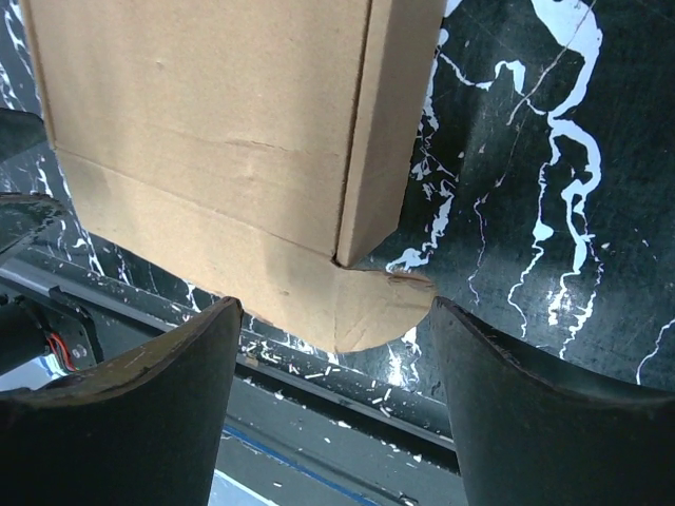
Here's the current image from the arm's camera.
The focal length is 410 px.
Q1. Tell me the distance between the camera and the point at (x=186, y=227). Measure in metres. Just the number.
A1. 0.185

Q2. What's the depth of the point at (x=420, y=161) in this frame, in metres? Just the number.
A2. 0.173

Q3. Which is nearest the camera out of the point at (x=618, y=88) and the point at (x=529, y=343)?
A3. point at (x=618, y=88)

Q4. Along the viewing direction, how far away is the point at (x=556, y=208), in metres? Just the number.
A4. 0.153

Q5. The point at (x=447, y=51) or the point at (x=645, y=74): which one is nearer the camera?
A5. point at (x=645, y=74)

